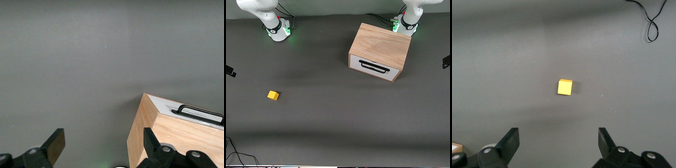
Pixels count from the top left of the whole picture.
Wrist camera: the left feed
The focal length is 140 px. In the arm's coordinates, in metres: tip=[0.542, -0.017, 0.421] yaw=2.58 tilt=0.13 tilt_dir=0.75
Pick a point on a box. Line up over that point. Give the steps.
Box: pixel (174, 133)
Going straight down, the gripper lands at: (113, 79)
Offset right in the image ≈ 0.188 m
Offset up in the image ≈ -0.135 m
Image right, in the arm's axes = (cos(yaw), sin(yaw)) = (cos(2.58), sin(2.58)) = (-0.846, 0.533)
Image up, in the arm's axes = (-sin(yaw), cos(yaw)) = (-0.533, -0.846)
Move = offset right × image right + offset up × image up = 0.188 × (-0.846, 0.533) + (-0.135) × (-0.533, -0.846) = (-0.087, 0.214) m
Target = tip + move = (0.542, -0.017) + (-0.087, 0.214) = (0.455, 0.197) m
Length of the move = √((-0.087)² + 0.214²) = 0.231 m
Already lined up (within 0.02 m)? 0.231 ≥ 0.02, so no
